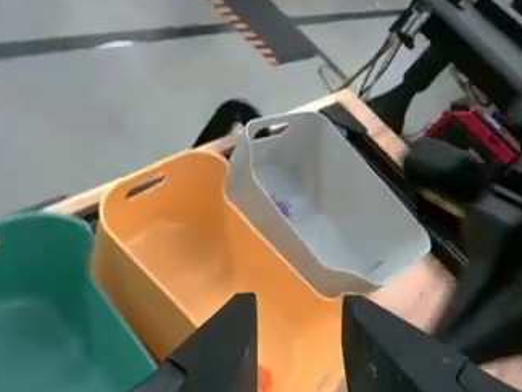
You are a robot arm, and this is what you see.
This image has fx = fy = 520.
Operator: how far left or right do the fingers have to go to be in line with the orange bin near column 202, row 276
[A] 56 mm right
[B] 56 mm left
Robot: B
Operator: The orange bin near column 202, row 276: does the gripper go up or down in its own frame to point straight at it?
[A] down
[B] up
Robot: A
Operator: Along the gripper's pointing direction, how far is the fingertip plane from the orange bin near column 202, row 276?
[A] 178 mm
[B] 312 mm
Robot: B
